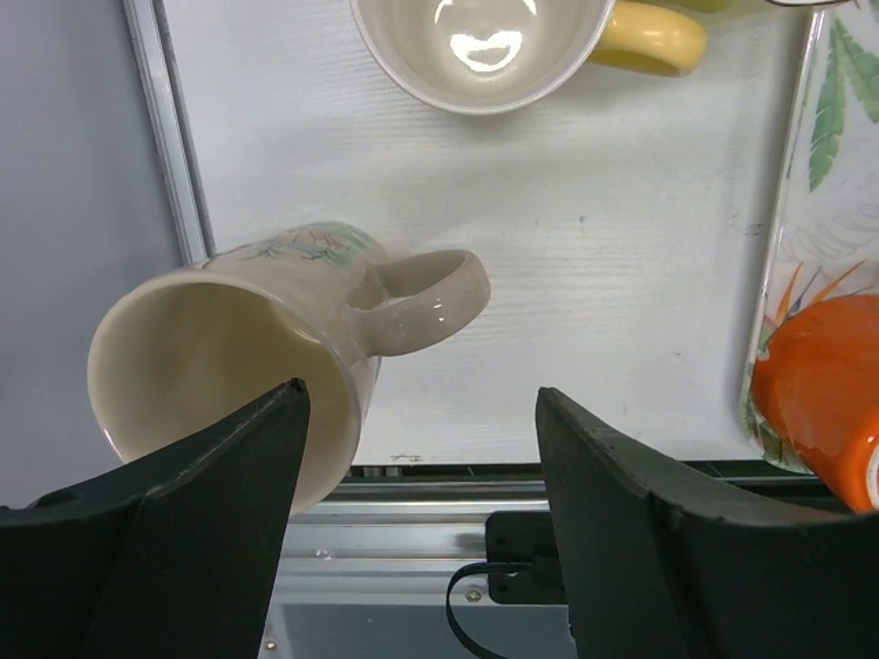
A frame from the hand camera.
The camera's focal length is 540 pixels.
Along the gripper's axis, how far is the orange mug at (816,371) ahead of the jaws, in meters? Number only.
0.066
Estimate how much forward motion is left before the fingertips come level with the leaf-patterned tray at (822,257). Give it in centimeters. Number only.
12.1
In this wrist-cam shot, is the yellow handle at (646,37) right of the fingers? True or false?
true
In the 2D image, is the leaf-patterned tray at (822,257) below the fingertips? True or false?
false
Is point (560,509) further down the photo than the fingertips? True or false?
true
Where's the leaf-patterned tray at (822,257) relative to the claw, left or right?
right
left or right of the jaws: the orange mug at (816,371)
right
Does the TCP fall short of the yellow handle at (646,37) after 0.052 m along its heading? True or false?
true
